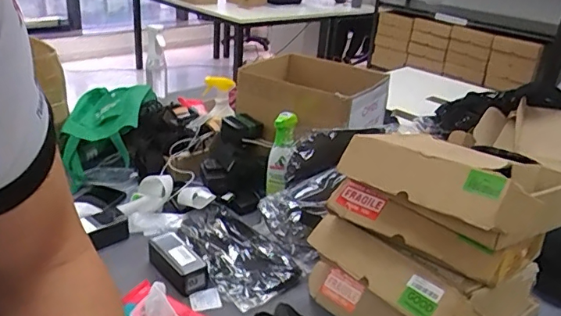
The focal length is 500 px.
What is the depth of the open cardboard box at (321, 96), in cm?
120.7
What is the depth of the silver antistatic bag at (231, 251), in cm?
95.7
